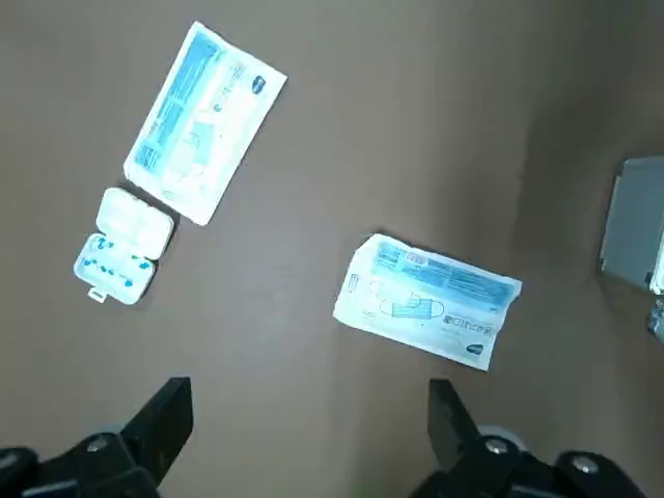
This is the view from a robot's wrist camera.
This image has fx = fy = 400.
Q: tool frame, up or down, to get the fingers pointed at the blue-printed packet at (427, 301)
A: Down.
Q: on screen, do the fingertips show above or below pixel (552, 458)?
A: Above.
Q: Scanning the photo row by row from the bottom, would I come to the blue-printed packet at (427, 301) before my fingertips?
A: No.
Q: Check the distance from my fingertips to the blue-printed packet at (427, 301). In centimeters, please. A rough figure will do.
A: 45 cm.
